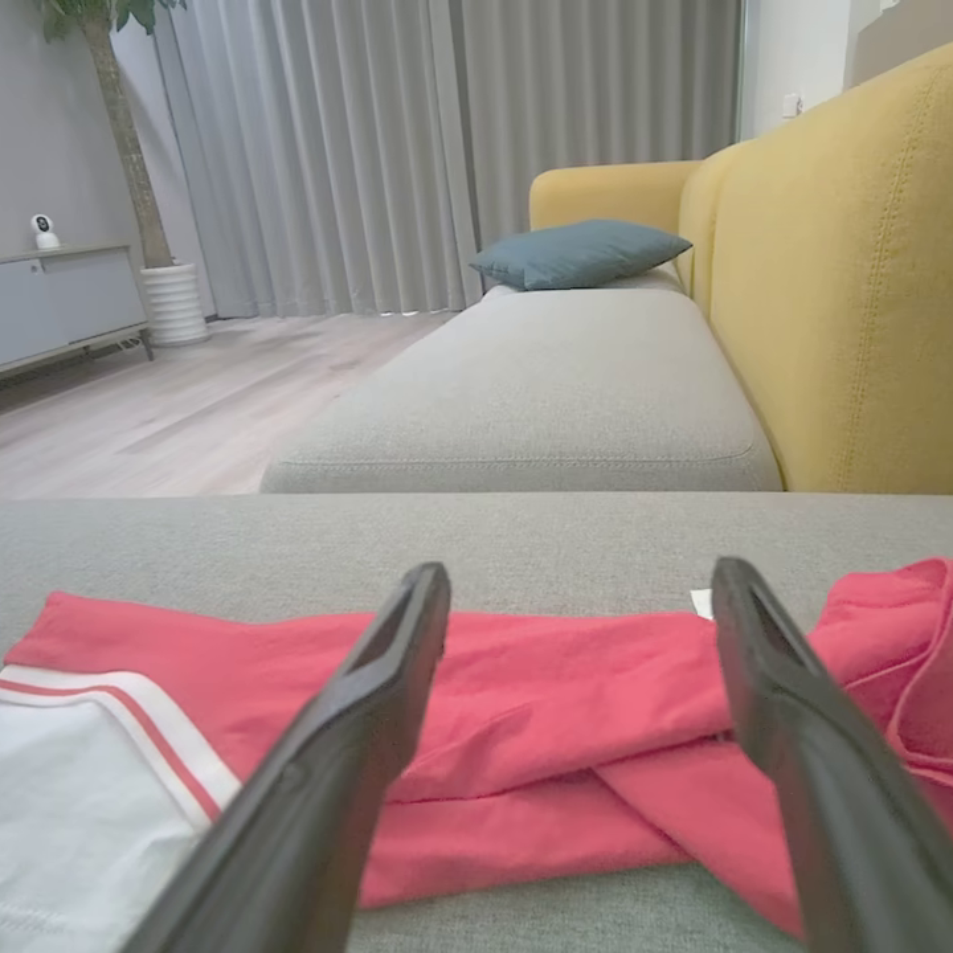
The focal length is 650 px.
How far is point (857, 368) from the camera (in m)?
0.541
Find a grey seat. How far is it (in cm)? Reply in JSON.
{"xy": [567, 392], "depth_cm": 73.2}
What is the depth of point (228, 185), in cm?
355.1
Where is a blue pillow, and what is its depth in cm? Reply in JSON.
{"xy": [590, 253], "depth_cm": 165.0}
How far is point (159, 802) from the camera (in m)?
0.204
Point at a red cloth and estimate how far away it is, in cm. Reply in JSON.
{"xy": [579, 776], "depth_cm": 21.6}
